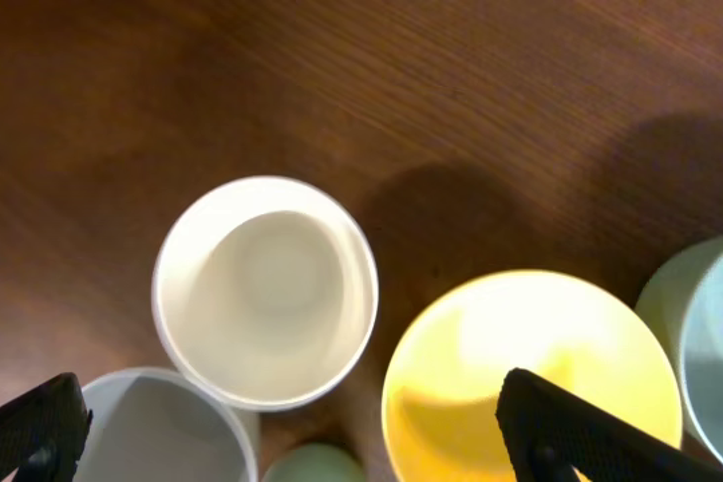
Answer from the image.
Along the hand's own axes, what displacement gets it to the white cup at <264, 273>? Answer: The hand-frame displacement from the fingertips to the white cup at <264, 273> is 17mm to the left, 45mm down and 129mm forward.
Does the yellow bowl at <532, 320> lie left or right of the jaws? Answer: Should be right.
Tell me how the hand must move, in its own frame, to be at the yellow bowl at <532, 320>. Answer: Move the gripper 118mm to the right, 58mm down and 106mm forward.
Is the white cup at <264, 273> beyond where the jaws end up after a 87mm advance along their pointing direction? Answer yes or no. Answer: yes
